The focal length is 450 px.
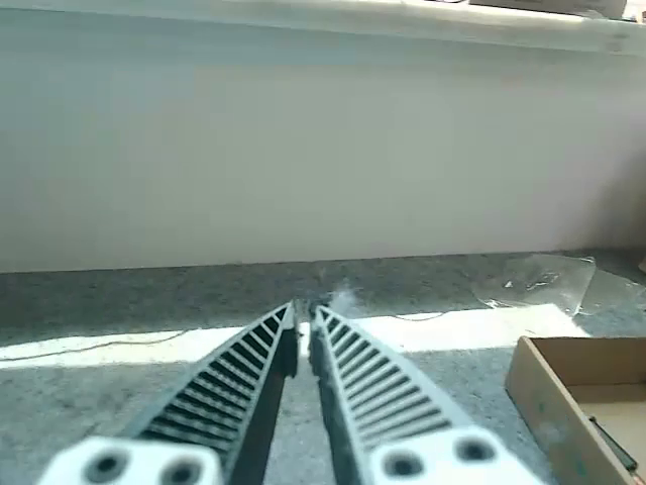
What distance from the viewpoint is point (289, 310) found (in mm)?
115

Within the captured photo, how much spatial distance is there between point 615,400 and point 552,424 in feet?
0.318

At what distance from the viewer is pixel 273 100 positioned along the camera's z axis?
0.438 meters

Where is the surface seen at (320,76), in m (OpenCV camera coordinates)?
(-0.003, -0.159, 0.437)

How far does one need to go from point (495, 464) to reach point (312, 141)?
41.8cm

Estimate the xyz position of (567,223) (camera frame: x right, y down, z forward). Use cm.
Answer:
(31.2, -2.3, 58.3)

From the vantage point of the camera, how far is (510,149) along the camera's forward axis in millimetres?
517

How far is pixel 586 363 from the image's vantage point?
1.181 feet

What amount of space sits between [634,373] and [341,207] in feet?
1.005

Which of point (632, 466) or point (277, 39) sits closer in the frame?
point (632, 466)

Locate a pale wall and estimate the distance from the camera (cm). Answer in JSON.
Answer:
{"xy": [323, 141], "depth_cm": 46.7}

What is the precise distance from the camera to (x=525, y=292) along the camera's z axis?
1.625 ft

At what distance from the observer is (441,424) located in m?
0.081

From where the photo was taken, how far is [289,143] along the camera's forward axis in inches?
18.13

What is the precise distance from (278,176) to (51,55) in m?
0.221

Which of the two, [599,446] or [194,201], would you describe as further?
[194,201]

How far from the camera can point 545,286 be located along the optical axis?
0.493 metres

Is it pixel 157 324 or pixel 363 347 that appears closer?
pixel 363 347
